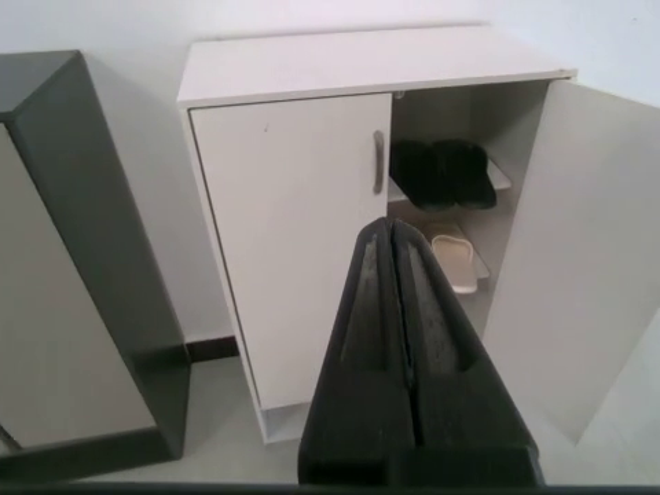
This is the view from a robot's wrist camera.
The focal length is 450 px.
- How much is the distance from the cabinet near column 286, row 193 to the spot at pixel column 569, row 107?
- 38.6 cm
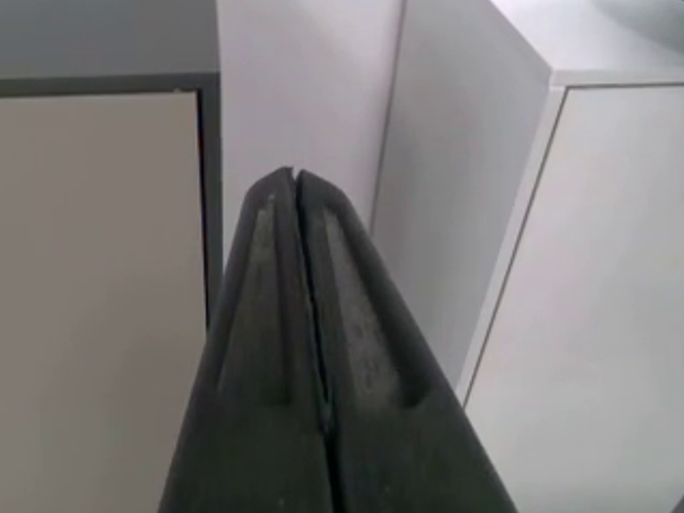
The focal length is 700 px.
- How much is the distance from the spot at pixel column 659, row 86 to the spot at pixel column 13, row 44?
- 34.5 cm
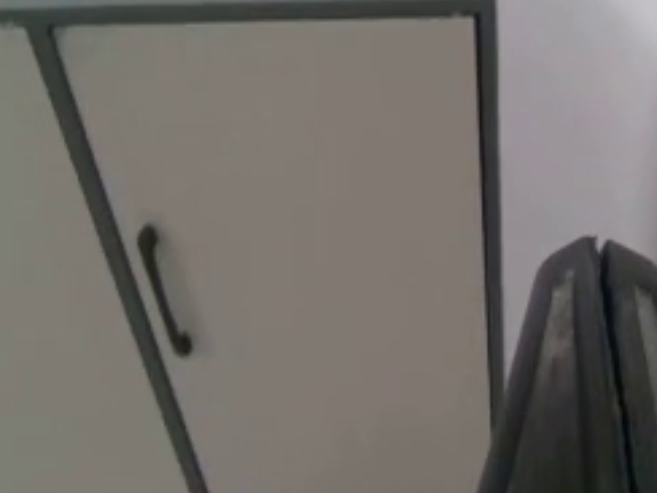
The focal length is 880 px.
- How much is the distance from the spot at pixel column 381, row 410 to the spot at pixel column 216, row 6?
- 31.2 cm
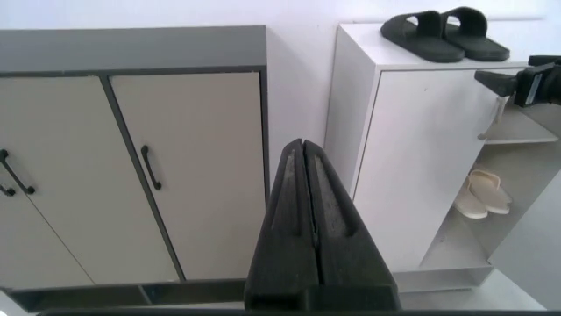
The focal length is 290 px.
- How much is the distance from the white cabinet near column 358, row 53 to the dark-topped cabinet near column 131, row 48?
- 41.4 cm
